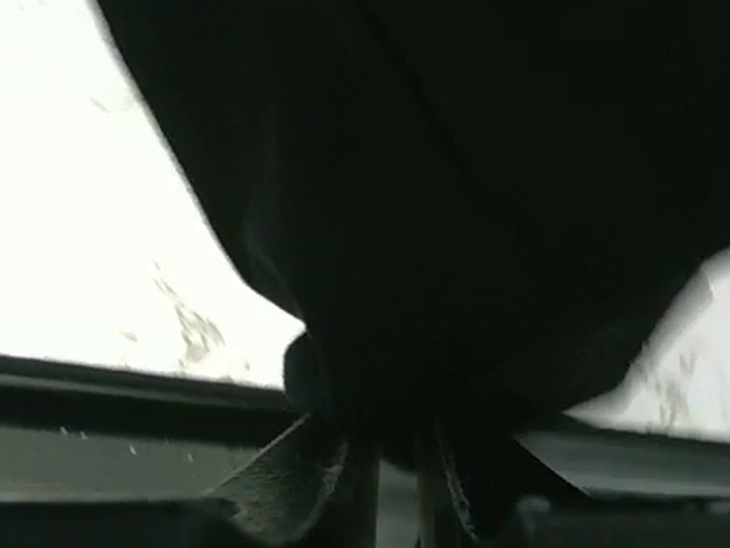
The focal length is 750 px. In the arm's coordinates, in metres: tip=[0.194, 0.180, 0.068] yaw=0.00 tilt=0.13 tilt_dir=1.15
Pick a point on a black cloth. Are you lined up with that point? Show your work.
Black cloth: at (479, 58)
Where the gripper would land: (383, 177)
Offset right in the picture ≈ 0.017 m
Offset up in the picture ≈ 0.053 m
Picture right, in the arm's axes = (cos(yaw), sin(yaw)) = (cos(0.00), sin(0.00)) = (1.000, 0.000)
Picture up, in the arm's axes = (-sin(yaw), cos(yaw)) = (0.000, 1.000)
Move = offset right × picture right + offset up × picture up = 0.017 × (1.000, 0.000) + 0.053 × (0.000, 1.000) = (0.017, 0.053) m
Goal = tip + move = (0.194, 0.180) + (0.017, 0.053) = (0.211, 0.233) m
Distance to move = √(0.017² + 0.053²) = 0.056 m
Lined up (within 0.02 m)? 0.056 ≥ 0.02, so no
